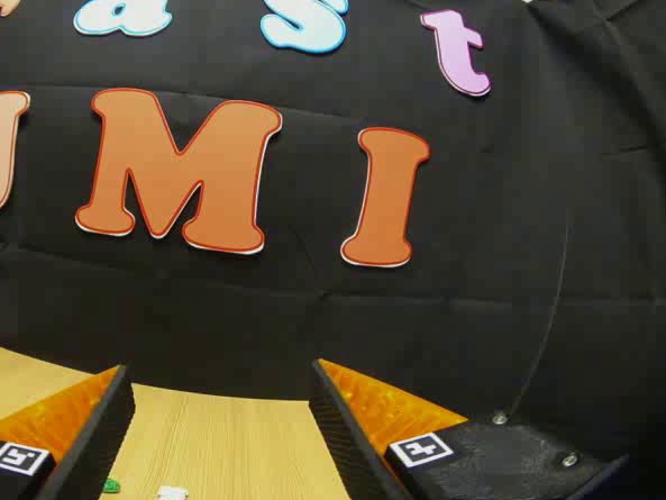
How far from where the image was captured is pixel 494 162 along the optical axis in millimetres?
768

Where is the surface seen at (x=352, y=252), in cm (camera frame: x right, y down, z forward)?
(3.7, 0.5, 69.0)

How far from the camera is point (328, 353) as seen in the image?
28.06 inches

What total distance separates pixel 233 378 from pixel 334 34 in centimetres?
86.1

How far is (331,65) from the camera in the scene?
66.8cm

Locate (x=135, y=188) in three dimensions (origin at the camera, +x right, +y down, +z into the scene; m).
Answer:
(-0.359, -0.126, 0.577)

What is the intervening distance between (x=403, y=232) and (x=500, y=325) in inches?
15.04

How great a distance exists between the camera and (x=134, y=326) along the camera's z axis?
61.7 centimetres

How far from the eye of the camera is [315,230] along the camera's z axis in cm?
67.1

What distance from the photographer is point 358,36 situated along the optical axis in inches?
26.91

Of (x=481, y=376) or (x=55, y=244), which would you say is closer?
(x=55, y=244)

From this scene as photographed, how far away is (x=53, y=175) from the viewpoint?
0.531m

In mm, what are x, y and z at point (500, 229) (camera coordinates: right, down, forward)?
(397, -37, 777)

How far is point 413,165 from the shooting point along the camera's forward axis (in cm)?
71.1

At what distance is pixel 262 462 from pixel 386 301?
0.408 meters

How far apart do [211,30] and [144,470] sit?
0.928 meters

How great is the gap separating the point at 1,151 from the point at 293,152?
2.048 ft

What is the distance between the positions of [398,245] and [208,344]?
1.410ft

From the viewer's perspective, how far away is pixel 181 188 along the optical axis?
1.959 feet
